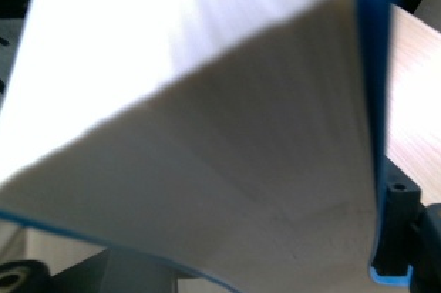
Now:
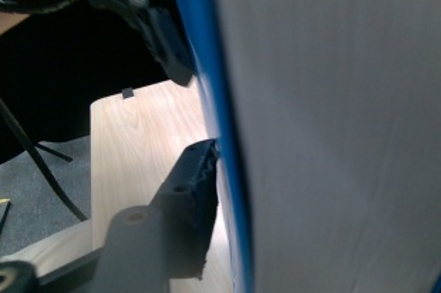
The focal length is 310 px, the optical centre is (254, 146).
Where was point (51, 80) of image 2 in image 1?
out of view
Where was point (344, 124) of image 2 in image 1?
out of view
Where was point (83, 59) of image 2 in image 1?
out of view
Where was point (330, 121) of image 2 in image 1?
out of view
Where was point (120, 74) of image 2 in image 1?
out of view
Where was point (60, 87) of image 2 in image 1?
out of view
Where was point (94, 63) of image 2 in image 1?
out of view
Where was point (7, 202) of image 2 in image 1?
out of view
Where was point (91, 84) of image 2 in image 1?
out of view
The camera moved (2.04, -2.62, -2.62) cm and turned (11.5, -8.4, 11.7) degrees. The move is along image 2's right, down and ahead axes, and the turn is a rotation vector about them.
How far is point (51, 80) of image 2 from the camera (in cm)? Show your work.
Match in image 1: out of view, so can't triangulate
Estimated depth ≈ 134.0 cm
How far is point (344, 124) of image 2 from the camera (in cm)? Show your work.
Match in image 1: out of view, so can't triangulate
Estimated depth ≈ 4.3 cm
